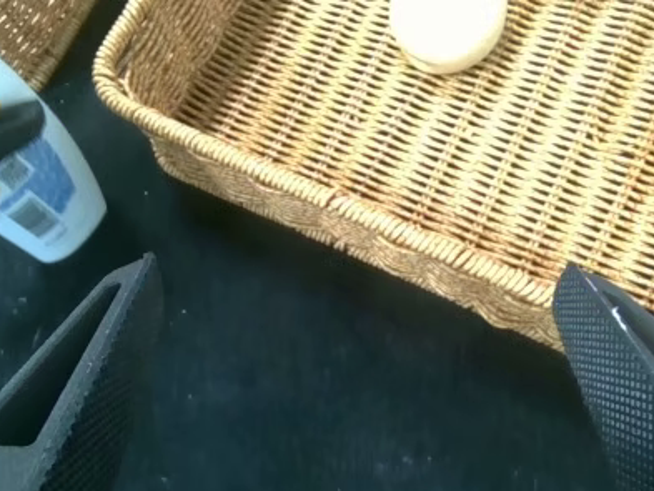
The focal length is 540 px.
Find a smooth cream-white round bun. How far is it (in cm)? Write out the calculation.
Pixel: (445, 30)
Opposite edges: (395, 37), (500, 37)
Size in pixels = 500 - 395 = 105 px
Actual size: about 5.2 cm
Distance from the camera = focal length * actual size / size in pixels = 540 * 5.2 / 105 = 26.7 cm
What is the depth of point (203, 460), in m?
0.27
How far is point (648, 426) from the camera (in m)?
0.09
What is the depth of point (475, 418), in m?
0.25
